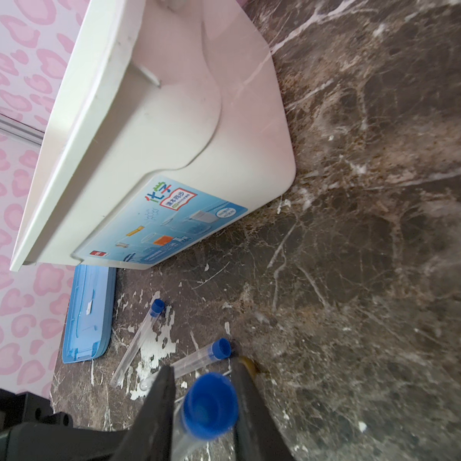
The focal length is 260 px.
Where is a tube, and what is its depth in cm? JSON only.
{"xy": [158, 306], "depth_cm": 33.6}
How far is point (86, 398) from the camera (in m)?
0.478
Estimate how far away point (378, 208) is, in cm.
17.0
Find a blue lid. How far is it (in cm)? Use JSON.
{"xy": [221, 346], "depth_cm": 23.4}
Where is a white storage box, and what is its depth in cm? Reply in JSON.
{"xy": [165, 154], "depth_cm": 15.9}
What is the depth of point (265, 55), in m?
0.262
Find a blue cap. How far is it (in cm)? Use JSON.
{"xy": [211, 404], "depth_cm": 8.1}
